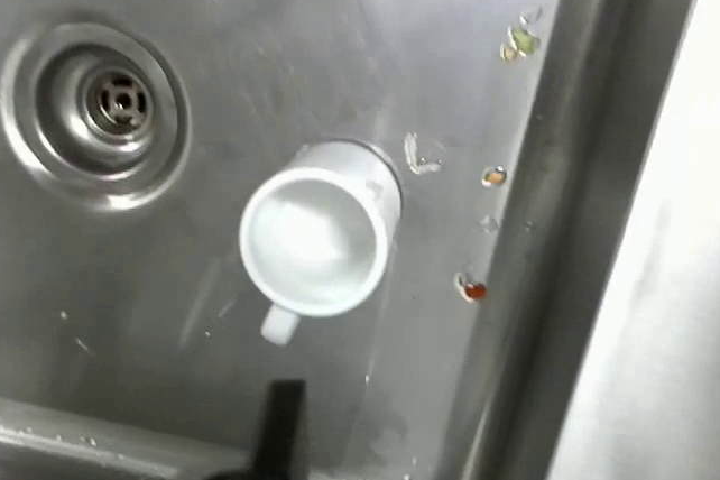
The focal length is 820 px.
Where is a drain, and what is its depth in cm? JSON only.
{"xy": [93, 105], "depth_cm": 55.8}
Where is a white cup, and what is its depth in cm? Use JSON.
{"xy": [323, 212], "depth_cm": 46.5}
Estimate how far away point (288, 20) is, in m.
0.515
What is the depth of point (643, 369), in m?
0.394
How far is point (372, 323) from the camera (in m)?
0.584
